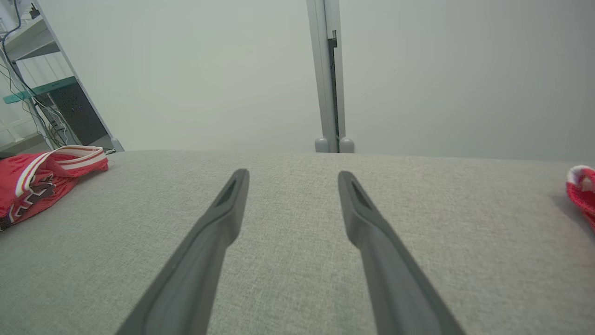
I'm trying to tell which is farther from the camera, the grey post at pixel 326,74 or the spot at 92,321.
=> The grey post at pixel 326,74.
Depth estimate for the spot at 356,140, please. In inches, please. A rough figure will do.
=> Approximately 24 in.
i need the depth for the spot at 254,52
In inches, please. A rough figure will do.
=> Approximately 23 in.
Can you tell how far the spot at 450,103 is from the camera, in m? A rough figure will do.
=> Approximately 0.48 m.
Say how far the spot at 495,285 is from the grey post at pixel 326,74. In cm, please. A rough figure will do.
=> Approximately 51 cm.
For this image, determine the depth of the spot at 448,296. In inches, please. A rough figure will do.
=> Approximately 5 in.
